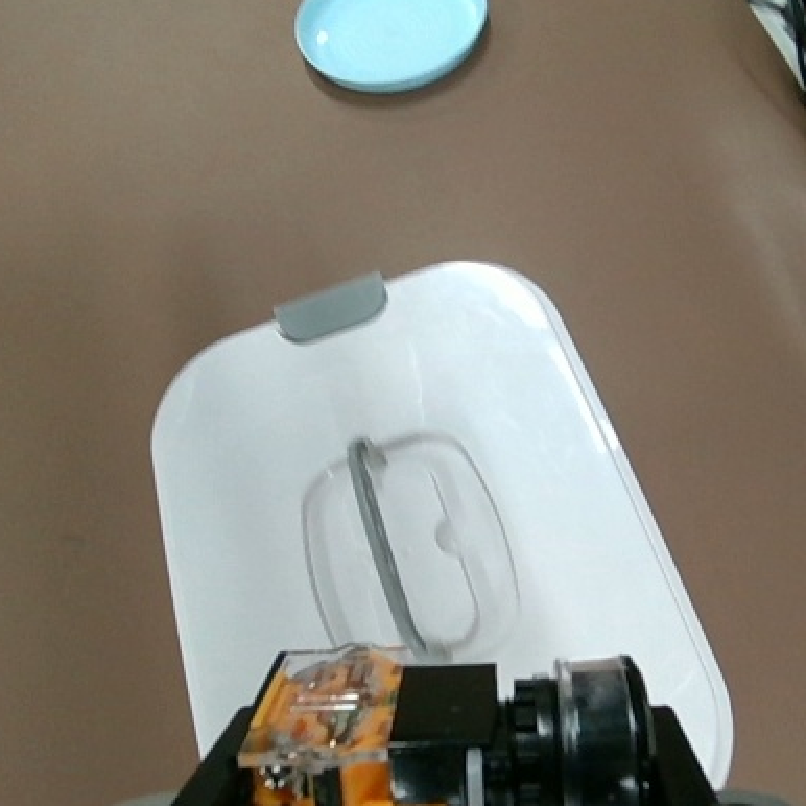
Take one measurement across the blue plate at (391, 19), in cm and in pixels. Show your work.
Physical size ~ 18.9 cm
Edges: (295, 21), (483, 21)
Apparent size = 483 - 295 = 188 px
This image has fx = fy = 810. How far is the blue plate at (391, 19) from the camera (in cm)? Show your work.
Depth = focal length * physical size / apparent size = 810 * 18.9 / 188 = 81.4 cm
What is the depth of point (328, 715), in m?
0.131
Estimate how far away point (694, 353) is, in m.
0.613
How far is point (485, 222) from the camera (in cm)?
68.6
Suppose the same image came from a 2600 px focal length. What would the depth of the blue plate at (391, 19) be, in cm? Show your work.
Depth = focal length * physical size / apparent size = 2600 * 18.9 / 188 = 261.4 cm
